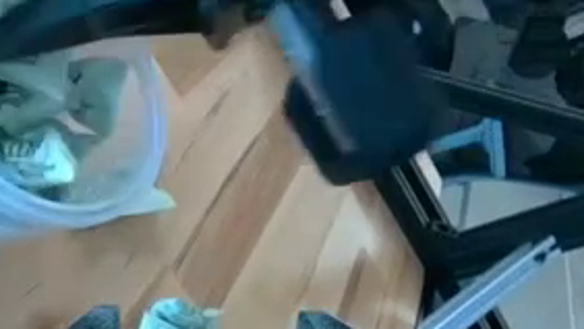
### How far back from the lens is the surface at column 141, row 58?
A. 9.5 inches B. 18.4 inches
A.

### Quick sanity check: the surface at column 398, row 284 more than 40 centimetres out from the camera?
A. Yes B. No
A.

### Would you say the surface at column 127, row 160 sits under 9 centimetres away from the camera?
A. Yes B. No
B.

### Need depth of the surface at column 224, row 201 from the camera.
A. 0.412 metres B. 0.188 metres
A.

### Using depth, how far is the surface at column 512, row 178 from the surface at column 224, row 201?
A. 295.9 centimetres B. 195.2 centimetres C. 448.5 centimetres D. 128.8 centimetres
D.

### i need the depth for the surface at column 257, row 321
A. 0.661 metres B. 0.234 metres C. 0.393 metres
C.

